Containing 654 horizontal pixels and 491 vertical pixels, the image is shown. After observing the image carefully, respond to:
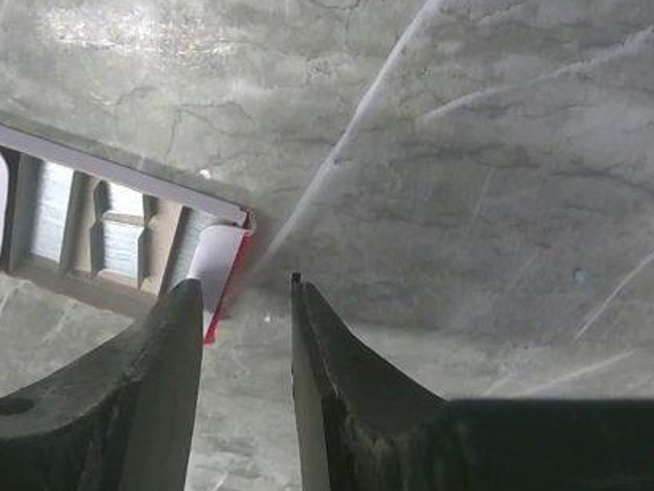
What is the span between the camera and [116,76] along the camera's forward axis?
0.435ft

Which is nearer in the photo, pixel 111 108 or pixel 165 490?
pixel 165 490

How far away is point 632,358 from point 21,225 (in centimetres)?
16.0

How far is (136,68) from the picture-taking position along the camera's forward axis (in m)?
0.132

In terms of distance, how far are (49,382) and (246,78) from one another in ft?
0.249

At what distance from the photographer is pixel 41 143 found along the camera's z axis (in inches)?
5.58

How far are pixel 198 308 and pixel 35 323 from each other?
71mm

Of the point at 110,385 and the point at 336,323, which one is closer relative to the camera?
the point at 110,385

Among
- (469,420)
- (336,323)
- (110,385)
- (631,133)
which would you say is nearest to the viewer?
(469,420)

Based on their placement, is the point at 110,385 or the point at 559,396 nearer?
the point at 110,385

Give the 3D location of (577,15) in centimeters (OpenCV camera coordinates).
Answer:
(4.8, -4.4, 12.2)

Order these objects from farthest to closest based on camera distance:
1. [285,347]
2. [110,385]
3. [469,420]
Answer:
[285,347] > [110,385] > [469,420]

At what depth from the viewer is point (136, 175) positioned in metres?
0.145

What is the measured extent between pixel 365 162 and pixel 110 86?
6.0cm

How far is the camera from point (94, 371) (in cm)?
8.7

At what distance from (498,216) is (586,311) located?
0.036 meters

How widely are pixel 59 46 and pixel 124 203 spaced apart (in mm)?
39

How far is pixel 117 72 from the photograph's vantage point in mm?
132

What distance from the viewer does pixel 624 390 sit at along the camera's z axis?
172 mm

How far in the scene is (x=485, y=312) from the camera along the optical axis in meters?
0.161

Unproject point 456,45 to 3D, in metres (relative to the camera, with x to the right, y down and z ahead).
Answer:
(0.026, -0.040, 0.126)

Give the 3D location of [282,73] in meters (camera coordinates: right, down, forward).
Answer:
(-0.010, -0.037, 0.131)

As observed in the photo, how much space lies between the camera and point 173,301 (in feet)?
0.405
